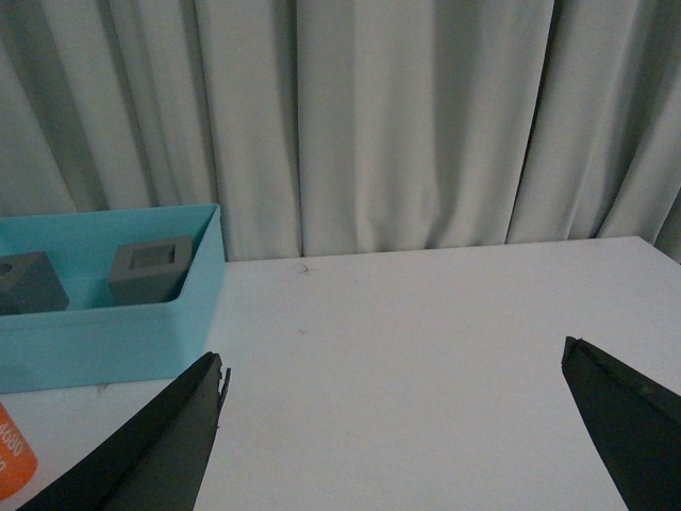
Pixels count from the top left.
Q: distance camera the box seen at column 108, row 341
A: 0.410 metres
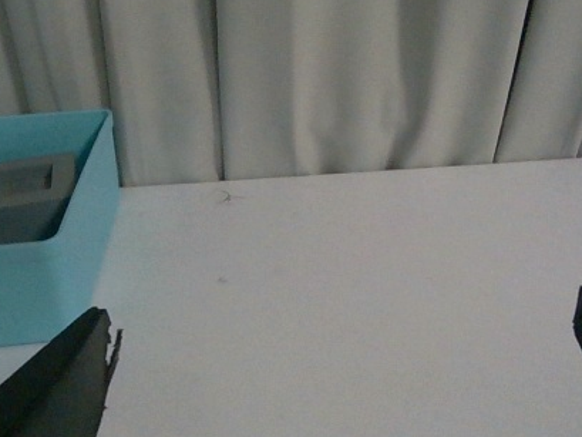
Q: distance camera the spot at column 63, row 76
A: 0.550 metres
